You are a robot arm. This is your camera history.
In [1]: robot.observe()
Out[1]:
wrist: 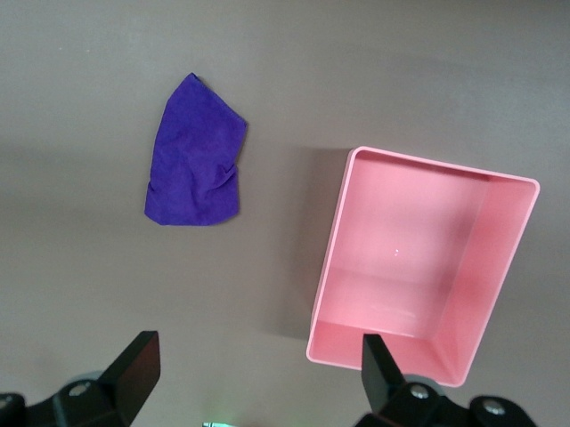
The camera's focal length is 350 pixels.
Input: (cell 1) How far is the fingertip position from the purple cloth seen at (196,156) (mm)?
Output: 413 millimetres
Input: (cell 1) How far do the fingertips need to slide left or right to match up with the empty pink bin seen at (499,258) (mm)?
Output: right: 310 millimetres
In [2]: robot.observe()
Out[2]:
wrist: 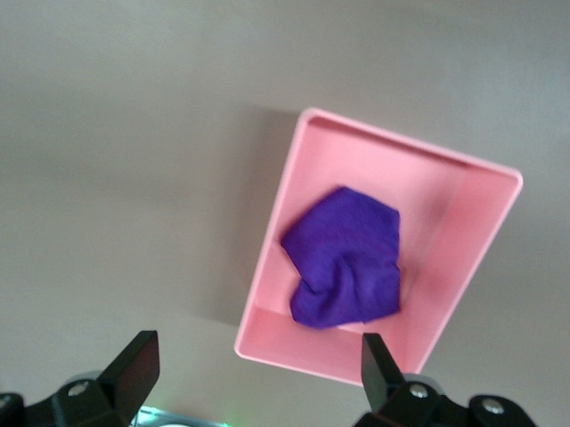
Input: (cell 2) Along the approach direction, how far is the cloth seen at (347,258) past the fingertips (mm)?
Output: 311 millimetres
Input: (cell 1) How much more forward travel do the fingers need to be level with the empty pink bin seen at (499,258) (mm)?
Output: 309 millimetres
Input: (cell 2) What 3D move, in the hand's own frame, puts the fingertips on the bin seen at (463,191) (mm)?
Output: right: 246 millimetres, up: 57 millimetres and forward: 294 millimetres
